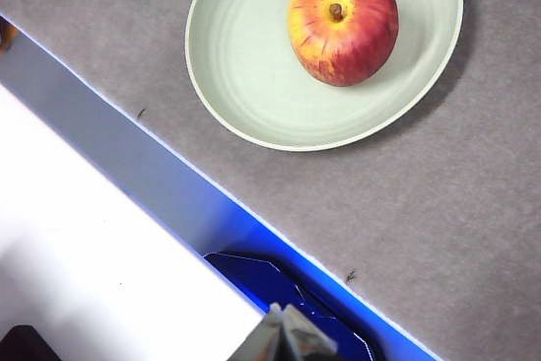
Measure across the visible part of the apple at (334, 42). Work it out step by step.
Real size ≈ 6.5 cm
Edge pixels: (291, 42), (394, 42)
Size in the image = 394 - 291 = 103 px
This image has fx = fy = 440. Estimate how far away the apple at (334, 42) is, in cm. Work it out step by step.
Distance from the camera = focal length · real size / size in the image = 440 · 6.5 / 103 = 27.8 cm
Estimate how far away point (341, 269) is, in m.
0.310
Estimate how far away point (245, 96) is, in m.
0.351
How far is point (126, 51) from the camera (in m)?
0.392
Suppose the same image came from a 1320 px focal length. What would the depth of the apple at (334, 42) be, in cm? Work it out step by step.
Distance from the camera = focal length · real size / size in the image = 1320 · 6.5 / 103 = 83.3 cm
